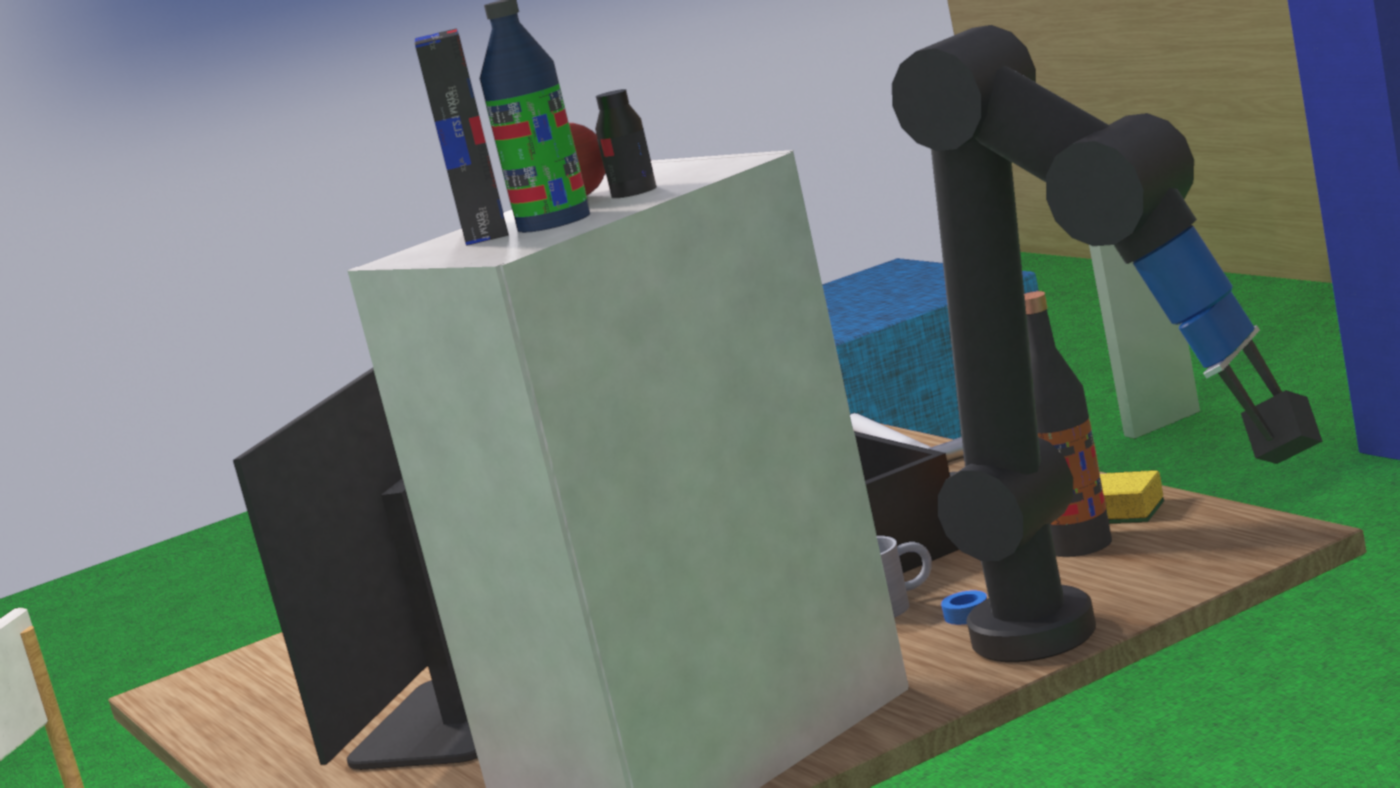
Operator: Of the bottle at (1067, 436) and the box at (461, 136), which lies nearer to the camera?
a: the bottle
b: the box
Robot: b: the box
Operator: Say how much deeper pixel (1346, 35) sits than the block at (1284, 426).
a: 2.86 meters
b: 4.77 meters
Robot: a: 2.86 meters
Operator: What is the true 3D distance from the block at (1284, 426) to the box at (461, 136)?
a: 0.80 meters
b: 3.26 meters
c: 1.62 meters
d: 0.40 meters
Robot: a: 0.80 meters
